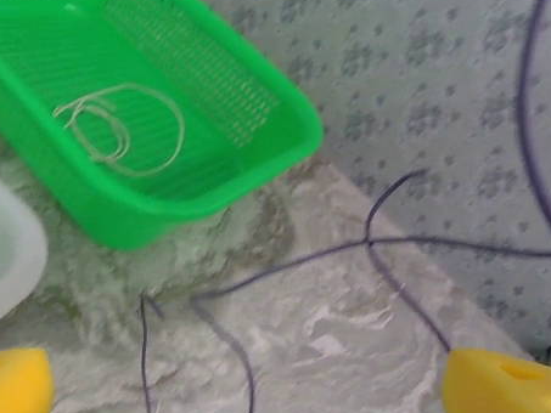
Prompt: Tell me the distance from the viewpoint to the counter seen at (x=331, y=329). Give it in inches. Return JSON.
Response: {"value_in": 17.0}

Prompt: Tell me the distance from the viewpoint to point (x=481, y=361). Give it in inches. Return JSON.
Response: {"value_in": 3.4}

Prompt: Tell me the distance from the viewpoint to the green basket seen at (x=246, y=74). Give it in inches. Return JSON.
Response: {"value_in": 19.1}

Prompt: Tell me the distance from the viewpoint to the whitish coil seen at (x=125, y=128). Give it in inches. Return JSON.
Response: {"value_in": 17.8}

